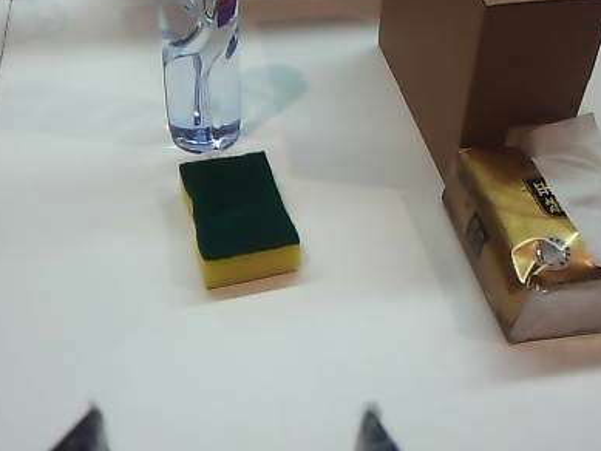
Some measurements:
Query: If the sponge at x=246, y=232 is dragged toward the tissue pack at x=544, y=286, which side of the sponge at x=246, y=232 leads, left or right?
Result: Right
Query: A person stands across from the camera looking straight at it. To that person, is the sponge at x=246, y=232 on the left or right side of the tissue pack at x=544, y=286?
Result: Right
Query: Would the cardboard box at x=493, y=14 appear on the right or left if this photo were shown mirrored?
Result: Left
